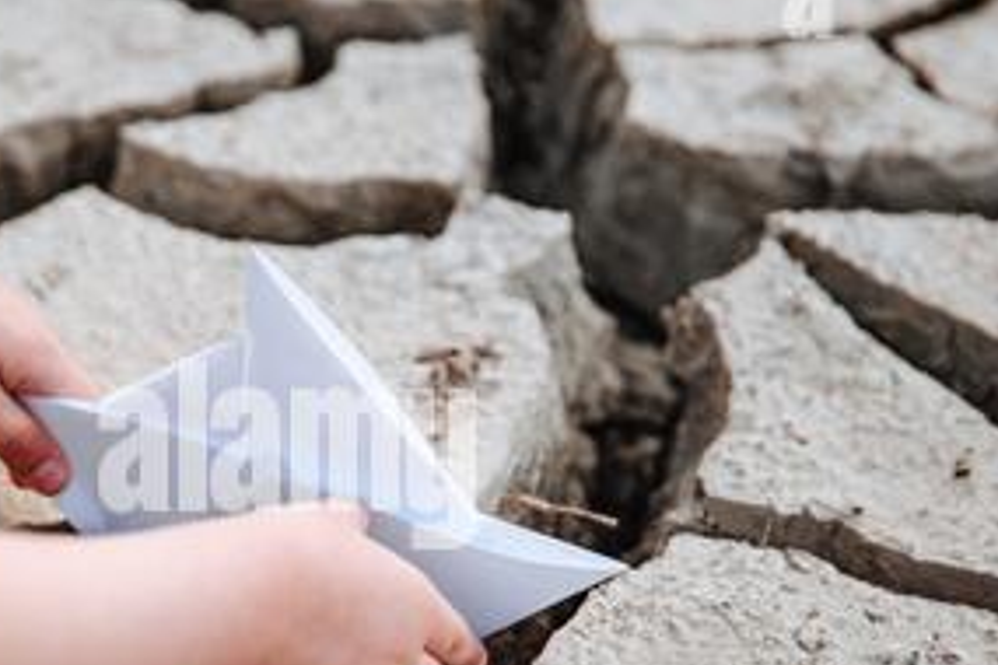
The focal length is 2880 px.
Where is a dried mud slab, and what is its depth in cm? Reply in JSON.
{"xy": [323, 152], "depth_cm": 123.1}
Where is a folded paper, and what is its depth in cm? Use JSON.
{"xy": [302, 449], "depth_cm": 95.5}
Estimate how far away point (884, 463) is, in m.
1.075
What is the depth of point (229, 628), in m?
0.847
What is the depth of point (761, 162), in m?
1.243
